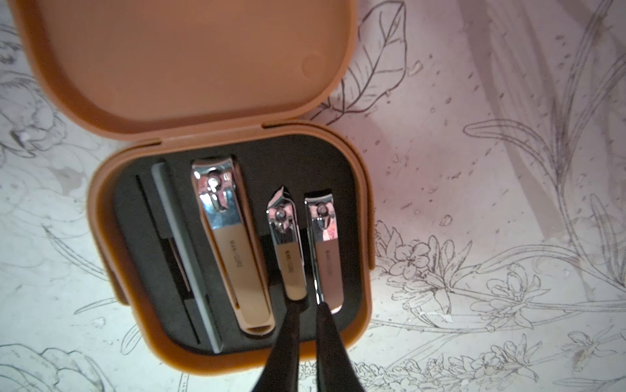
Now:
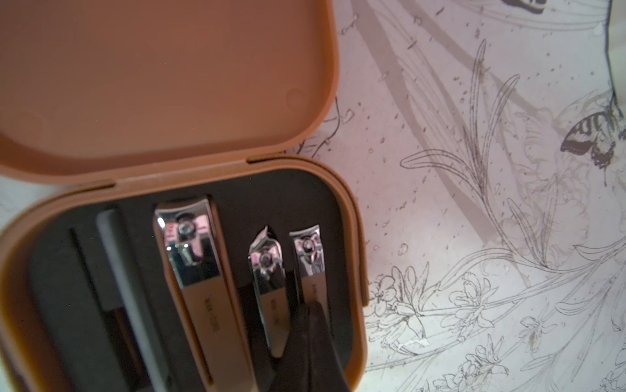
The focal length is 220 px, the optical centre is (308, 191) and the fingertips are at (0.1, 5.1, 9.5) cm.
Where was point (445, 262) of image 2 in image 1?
[491, 246]
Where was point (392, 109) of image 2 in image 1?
[467, 66]
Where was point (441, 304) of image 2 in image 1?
[476, 288]
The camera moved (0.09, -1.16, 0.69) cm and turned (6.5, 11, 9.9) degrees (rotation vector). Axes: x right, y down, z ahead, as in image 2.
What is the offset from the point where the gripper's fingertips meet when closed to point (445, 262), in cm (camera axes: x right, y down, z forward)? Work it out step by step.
Same point in image 1: (491, 246)
Lens distortion: small, but non-square pixels can throw off triangulation
Depth ≈ 12.7 cm
Right of the camera ≈ 7.9 cm
Down from the camera ≈ 3.8 cm
From the fingertips = (right, down, depth) − fingertips = (7.9, 3.8, 12.7) − (0.1, 5.1, 9.5) = (7.8, -1.3, 3.2) cm
Would closing now pinch that exact spot? no
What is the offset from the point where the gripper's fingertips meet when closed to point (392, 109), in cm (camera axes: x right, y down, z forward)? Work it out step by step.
Same point in image 1: (467, 66)
Lens distortion: small
With the camera's turn undone = (467, 66) rotated by (-6.5, -11, -9.9) degrees = (386, 89)
Disparity in y = 89 − 109 = -20 px
Pixels from centre = 89 − 191 = -102 px
Depth = (focal length × move down − pixels from centre × move ahead) ÷ disparity = (220 × (-1.16) − (-102) × 0.69) ÷ (-20) = (-255.2 − (-70.38)) ÷ (-20) = -184.82 ÷ (-20) = 9.2 cm
Right of the camera ≈ 3.6 cm
Down from the camera ≈ -3.2 cm
From the fingertips = (right, down, depth) − fingertips = (3.6, -3.2, 9.2) − (0.1, 5.1, 9.5) = (3.5, -8.3, -0.3) cm
Would closing now pinch that exact spot? no
